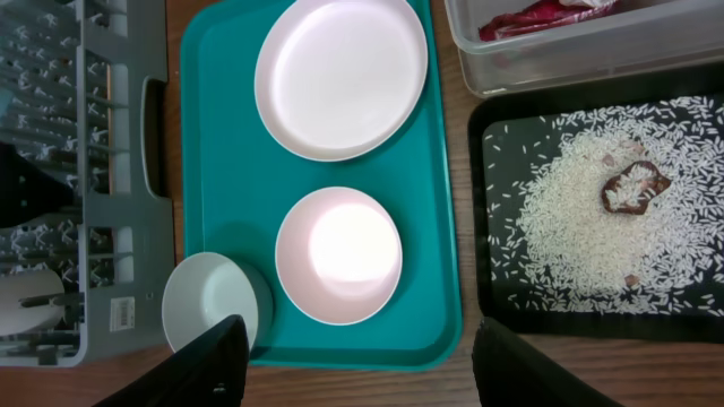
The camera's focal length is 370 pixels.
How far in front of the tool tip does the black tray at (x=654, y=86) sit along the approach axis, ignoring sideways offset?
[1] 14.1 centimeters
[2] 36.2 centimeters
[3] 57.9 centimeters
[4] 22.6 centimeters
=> [4] 22.6 centimeters
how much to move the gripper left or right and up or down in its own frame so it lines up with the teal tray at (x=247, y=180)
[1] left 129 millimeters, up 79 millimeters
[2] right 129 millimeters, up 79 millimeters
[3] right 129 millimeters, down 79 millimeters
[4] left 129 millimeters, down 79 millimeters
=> [4] left 129 millimeters, down 79 millimeters
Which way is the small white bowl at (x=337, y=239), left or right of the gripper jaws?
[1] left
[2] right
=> [1] left
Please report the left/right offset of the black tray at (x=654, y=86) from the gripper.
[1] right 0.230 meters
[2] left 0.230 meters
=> [1] right 0.230 meters
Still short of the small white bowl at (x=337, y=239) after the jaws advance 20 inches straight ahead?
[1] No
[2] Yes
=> [1] No
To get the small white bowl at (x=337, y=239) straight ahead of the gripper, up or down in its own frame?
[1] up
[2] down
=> [2] down
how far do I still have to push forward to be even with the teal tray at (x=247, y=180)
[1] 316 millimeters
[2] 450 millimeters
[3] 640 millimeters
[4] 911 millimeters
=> [1] 316 millimeters
